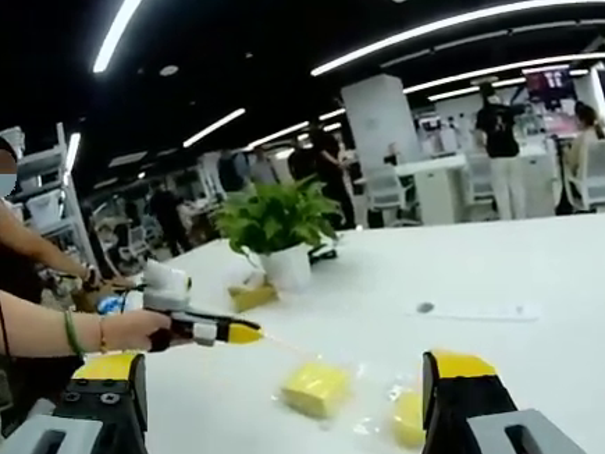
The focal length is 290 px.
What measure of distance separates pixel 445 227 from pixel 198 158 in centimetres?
553.8

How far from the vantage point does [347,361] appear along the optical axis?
0.487 m

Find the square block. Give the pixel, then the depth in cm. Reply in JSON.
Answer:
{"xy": [316, 387], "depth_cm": 38.6}

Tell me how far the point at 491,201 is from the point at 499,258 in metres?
2.493

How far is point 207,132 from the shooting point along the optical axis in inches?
205.65

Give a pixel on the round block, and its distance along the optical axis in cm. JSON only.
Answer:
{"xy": [406, 417], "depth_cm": 28.8}

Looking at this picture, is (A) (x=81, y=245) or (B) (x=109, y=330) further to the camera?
(A) (x=81, y=245)

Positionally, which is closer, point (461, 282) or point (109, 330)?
point (109, 330)

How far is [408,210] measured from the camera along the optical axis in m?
3.411

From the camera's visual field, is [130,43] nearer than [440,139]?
Yes

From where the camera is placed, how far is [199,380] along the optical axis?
0.513m

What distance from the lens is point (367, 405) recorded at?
14.46 inches

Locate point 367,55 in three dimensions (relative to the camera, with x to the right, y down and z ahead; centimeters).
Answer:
(118.2, -298.1, 442.4)

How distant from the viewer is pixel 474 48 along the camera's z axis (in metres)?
4.212

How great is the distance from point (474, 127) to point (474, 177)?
0.548 meters

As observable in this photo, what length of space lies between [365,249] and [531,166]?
2407 millimetres

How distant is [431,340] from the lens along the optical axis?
1.539 ft

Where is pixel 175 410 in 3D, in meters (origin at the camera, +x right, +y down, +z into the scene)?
(-0.225, 0.336, 0.426)

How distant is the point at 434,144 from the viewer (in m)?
5.295
